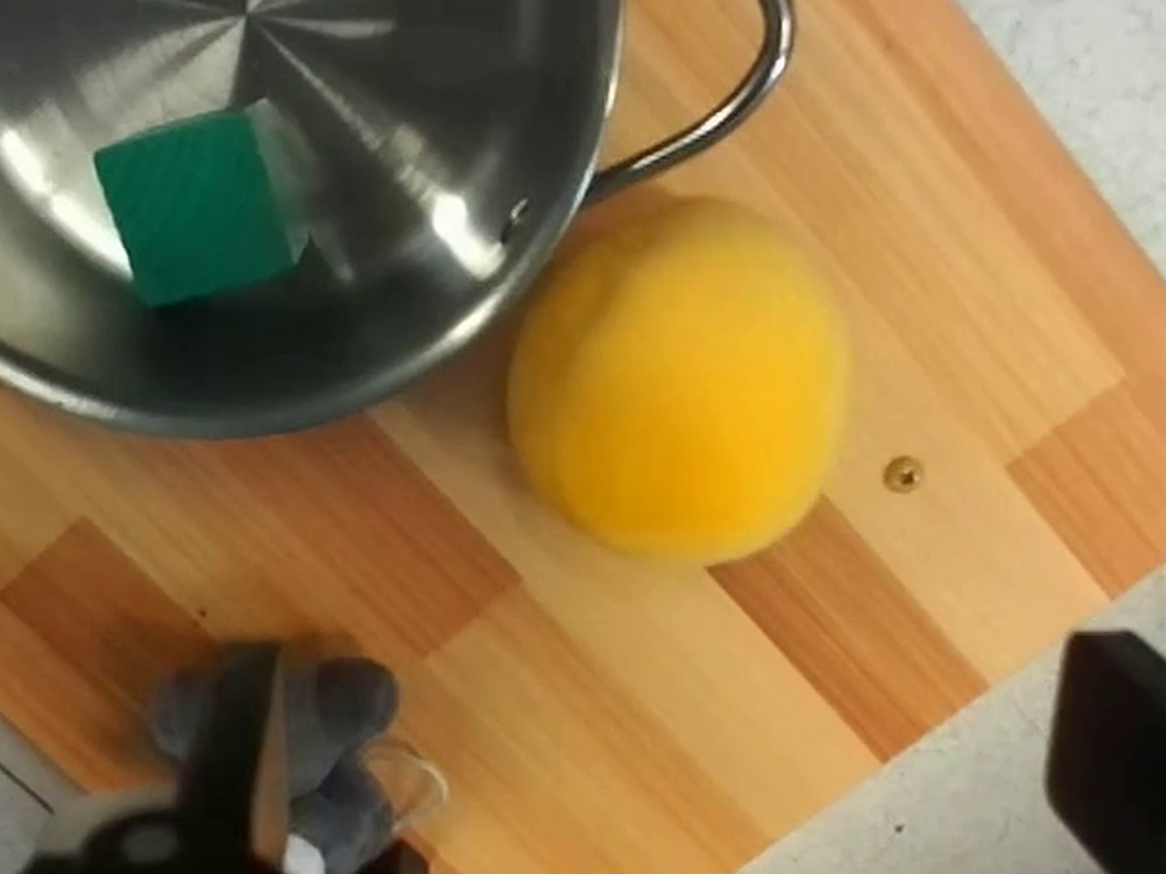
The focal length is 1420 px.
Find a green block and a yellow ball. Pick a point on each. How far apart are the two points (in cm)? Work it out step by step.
Green block: pixel (192, 181), depth ≈ 25.5 cm
Yellow ball: pixel (682, 351), depth ≈ 27.4 cm
Offset across the image ≈ 9.5 cm
Depth offset = 27.4 - 25.5 = 1.9 cm
Straight-line distance = √(offset across the image² + depth offset²) = √(9.5² + 1.9²) = 9.7 cm
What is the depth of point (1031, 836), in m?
0.999
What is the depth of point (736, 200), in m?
0.292
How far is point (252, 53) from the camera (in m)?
0.274
